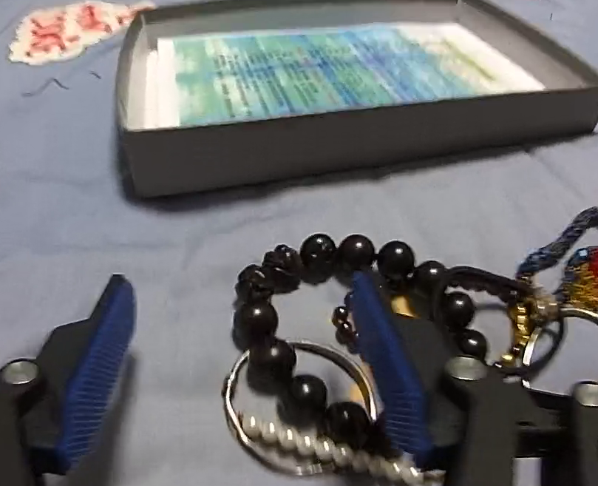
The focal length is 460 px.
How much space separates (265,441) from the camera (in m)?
0.127

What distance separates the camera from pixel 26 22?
0.353 metres

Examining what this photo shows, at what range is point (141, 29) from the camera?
30.1cm

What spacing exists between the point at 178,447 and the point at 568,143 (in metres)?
0.265

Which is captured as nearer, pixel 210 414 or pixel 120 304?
pixel 120 304

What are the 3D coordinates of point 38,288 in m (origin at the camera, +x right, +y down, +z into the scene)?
(-0.093, 0.020, 0.146)

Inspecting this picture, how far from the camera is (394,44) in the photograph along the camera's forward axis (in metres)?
0.335

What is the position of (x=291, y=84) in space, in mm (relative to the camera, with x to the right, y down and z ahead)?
(-4, -102, 282)

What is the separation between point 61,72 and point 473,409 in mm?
328

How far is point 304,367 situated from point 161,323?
0.164 feet

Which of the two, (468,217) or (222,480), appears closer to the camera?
(222,480)

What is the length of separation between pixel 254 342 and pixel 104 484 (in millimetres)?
65

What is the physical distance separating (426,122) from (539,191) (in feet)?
0.237

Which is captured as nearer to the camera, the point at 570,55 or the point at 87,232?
the point at 87,232

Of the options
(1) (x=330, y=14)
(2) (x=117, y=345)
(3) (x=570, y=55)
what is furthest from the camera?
(1) (x=330, y=14)

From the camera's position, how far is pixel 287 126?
18.9 centimetres

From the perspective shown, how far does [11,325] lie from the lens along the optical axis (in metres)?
0.131

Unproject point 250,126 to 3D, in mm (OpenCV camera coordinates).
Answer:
(-20, -48, 184)

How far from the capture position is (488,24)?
337 mm

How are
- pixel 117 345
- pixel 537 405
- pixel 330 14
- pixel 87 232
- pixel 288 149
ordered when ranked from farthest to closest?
pixel 330 14, pixel 288 149, pixel 87 232, pixel 117 345, pixel 537 405

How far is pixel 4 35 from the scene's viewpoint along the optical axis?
32.8 cm

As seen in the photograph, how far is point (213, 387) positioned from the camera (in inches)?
5.35

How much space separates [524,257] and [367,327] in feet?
0.367
